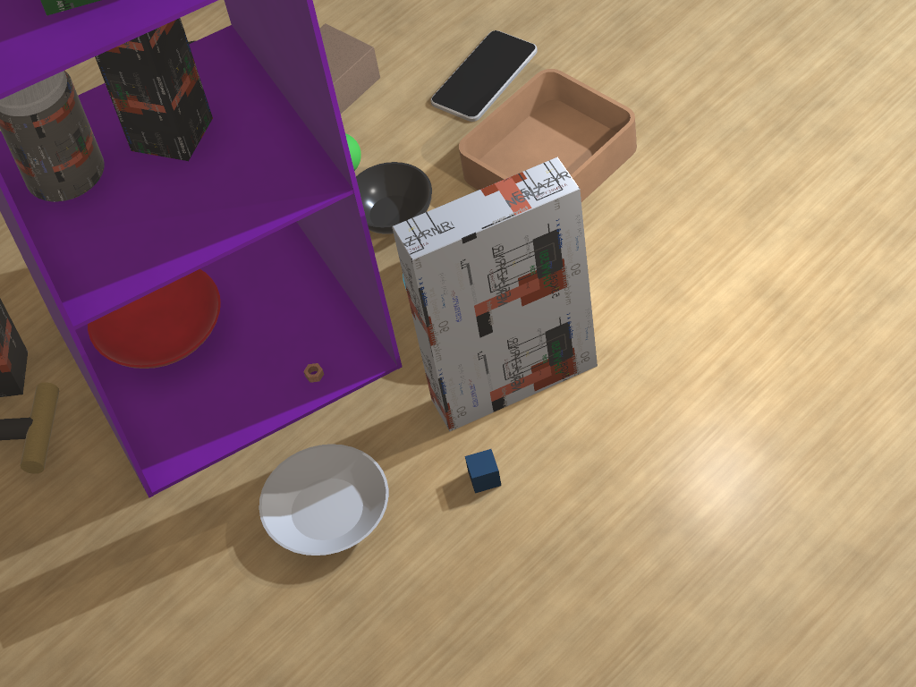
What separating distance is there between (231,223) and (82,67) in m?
0.741

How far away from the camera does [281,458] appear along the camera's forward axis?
6.548 feet

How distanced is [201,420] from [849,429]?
727 mm

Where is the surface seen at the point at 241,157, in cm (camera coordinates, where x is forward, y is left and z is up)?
(185.8, 22.7, 19.4)

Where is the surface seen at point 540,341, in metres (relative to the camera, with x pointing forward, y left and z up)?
(1.940, -0.091, 0.002)

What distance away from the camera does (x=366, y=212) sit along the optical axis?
2.199 metres

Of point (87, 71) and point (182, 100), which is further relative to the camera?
point (87, 71)

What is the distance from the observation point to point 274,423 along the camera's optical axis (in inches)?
79.51

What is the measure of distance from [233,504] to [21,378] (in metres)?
0.328

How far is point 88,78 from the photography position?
2422 mm

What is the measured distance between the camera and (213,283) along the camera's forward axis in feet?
6.923

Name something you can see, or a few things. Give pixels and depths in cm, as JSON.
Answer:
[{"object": "bin", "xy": [549, 132], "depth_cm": 224.9}, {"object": "box", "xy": [157, 92], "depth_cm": 178.7}]

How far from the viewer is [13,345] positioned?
208.4 cm

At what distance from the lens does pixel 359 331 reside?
208.7 cm

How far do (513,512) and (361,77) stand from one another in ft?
2.268

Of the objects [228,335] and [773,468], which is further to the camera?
[228,335]

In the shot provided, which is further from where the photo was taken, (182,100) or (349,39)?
(349,39)

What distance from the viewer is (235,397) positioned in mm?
2049
